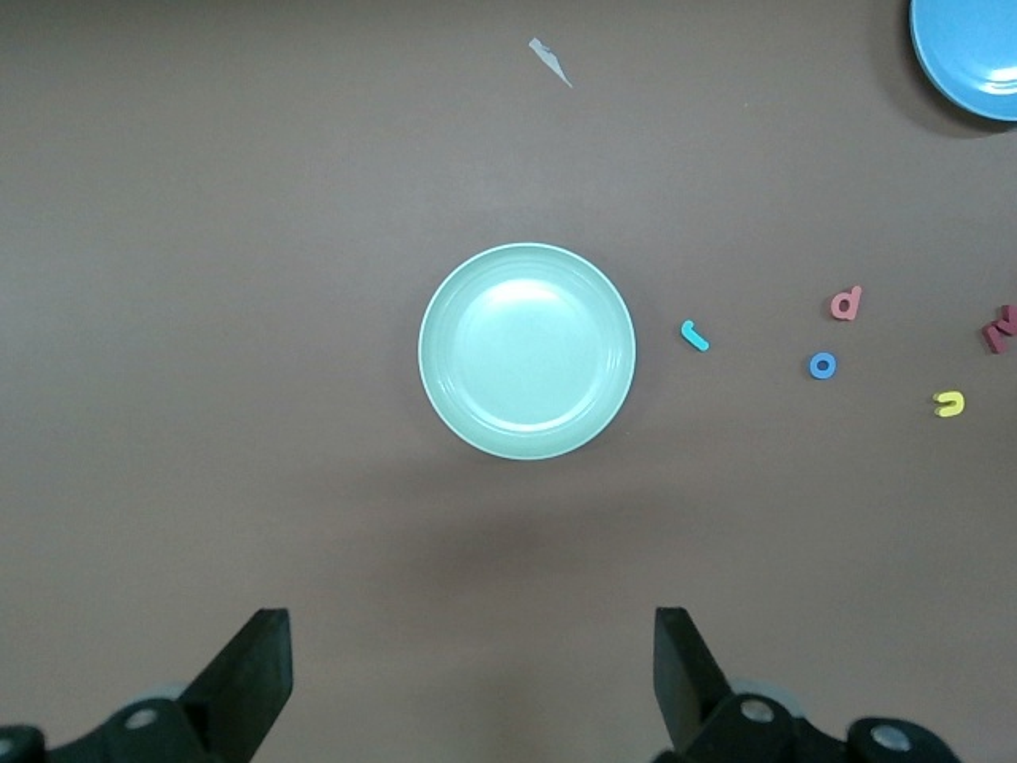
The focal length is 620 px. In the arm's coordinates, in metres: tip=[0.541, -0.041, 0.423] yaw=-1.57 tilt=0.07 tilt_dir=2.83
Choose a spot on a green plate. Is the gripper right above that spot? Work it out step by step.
Green plate: at (525, 348)
Where the gripper would land: (512, 385)
Error right in the image: about 0.013 m
Error up in the image: about 0.034 m
Image right, in the arm's axes = (cos(yaw), sin(yaw)) = (cos(-1.57), sin(-1.57)) = (0.001, -1.000)
Image up, in the arm's axes = (-sin(yaw), cos(yaw)) = (1.000, 0.001)
Move = error right * image right + error up * image up = 0.013 * (0.001, -1.000) + 0.034 * (1.000, 0.001) = (0.034, -0.013) m
Target = tip + move = (0.541, -0.041) + (0.034, -0.013) = (0.575, -0.054) m
Distance to move = sqrt(0.034^2 + (-0.013)^2) = 0.036 m
Lined up (within 0.02 m)? 0.036 >= 0.02, so no
